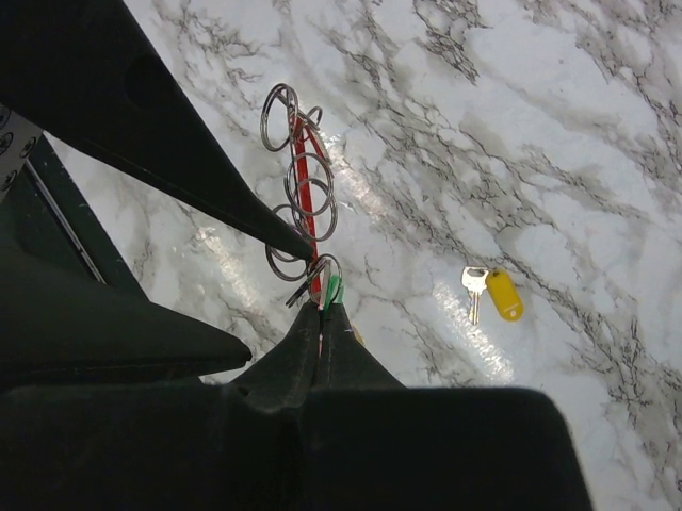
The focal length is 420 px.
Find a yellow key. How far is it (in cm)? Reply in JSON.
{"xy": [503, 292], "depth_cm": 37.4}
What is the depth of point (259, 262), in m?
0.401
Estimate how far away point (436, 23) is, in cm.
39.9
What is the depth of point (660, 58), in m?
0.380
